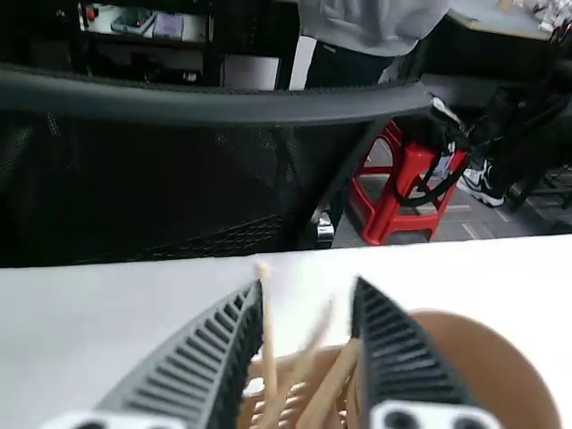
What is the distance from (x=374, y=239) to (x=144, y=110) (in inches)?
51.37

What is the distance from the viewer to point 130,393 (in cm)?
8.2

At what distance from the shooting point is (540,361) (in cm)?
39.7

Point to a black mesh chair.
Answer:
(180, 179)

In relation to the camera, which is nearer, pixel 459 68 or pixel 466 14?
pixel 466 14

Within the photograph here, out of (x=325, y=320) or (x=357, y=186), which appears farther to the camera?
(x=357, y=186)

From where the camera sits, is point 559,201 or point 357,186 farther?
point 559,201

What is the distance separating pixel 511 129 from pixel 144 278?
6.990 feet

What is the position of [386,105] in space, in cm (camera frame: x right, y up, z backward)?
(9.9, 10.9, -40.3)

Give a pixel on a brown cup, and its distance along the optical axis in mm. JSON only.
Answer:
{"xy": [487, 358], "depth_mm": 176}

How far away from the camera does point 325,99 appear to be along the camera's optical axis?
38.1cm

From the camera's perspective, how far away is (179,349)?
0.309 feet

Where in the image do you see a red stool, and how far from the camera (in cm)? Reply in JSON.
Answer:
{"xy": [402, 188], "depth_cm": 143.0}

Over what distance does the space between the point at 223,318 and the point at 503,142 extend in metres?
2.297

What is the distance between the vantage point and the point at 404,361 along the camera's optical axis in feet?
0.296

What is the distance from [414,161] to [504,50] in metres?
1.228

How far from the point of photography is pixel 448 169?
4.762 ft

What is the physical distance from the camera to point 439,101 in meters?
1.395

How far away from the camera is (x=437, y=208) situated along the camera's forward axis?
62.89 inches

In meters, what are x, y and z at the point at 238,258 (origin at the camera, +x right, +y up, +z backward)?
(-0.052, -0.046, -0.430)
